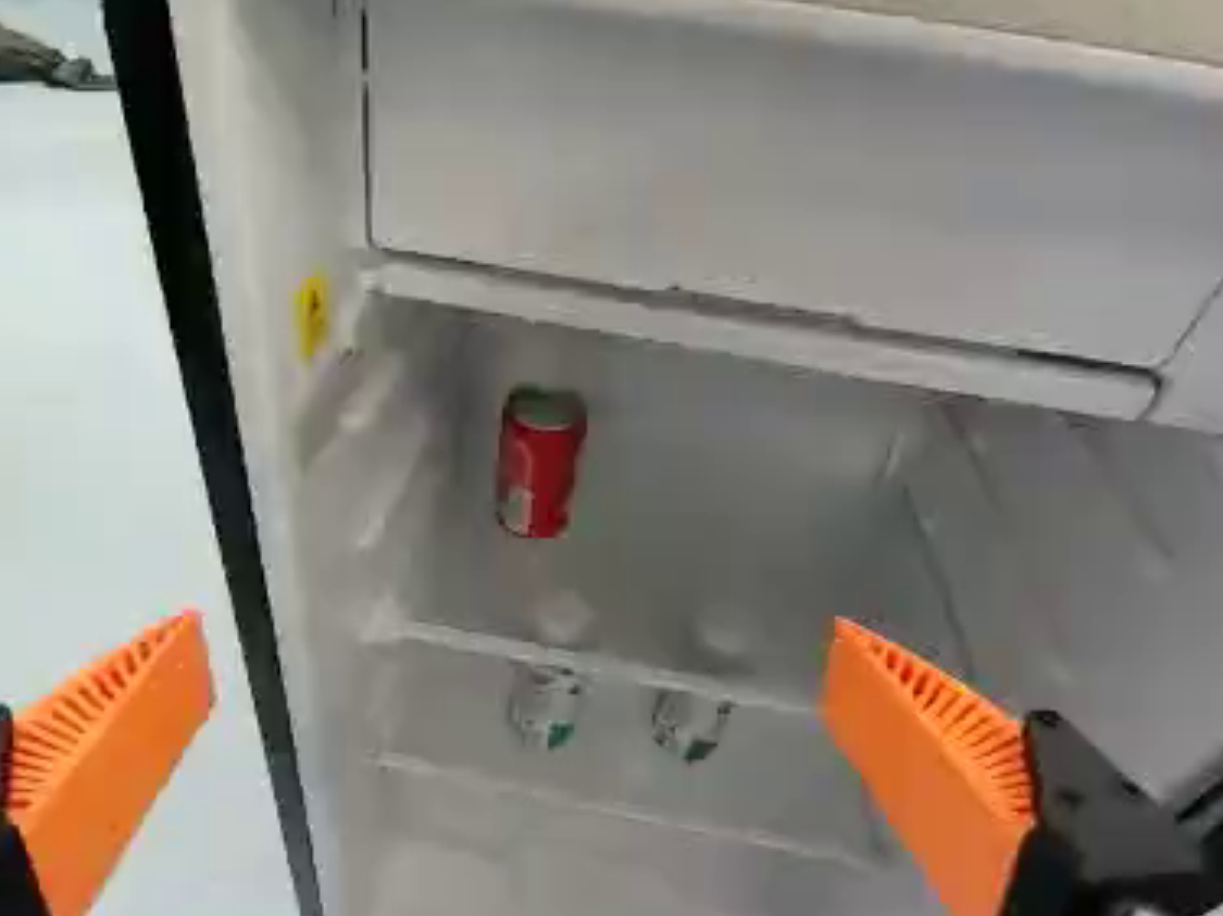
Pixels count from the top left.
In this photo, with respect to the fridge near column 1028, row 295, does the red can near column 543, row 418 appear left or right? Left
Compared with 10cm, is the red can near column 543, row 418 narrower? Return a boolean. True
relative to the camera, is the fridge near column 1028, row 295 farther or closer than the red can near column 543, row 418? Closer
